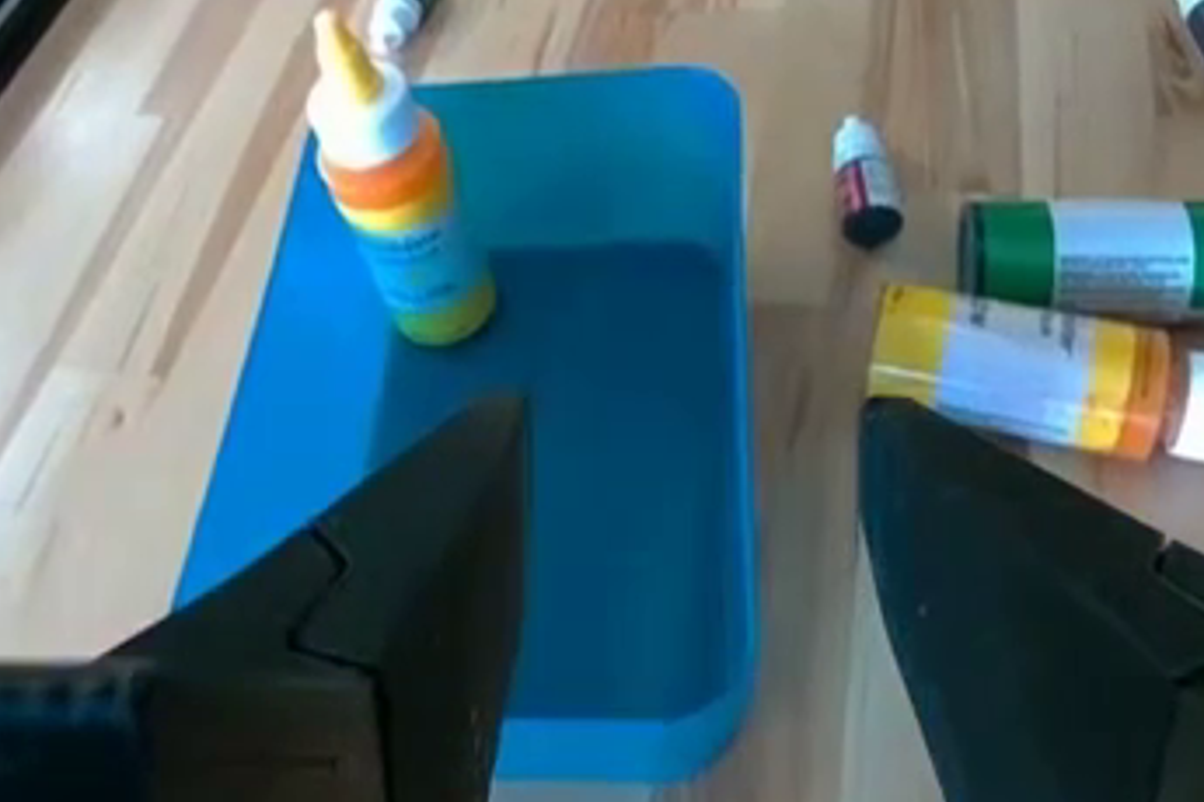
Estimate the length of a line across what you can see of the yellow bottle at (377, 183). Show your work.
Actual size ≈ 3.3 cm
Edges: (335, 204), (444, 150)
Apparent size = √((444 − 335)² + (204 − 150)²) = 122 px
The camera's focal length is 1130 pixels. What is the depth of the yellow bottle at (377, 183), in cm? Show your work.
Depth = focal length × actual size ÷ apparent size = 1130 × 3.3 ÷ 122 = 30.6 cm
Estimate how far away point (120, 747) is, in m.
0.034
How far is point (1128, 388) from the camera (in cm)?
28.4
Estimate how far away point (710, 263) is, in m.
0.361
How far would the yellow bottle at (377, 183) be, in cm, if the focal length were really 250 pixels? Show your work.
Depth = focal length × actual size ÷ apparent size = 250 × 3.3 ÷ 122 = 6.8 cm
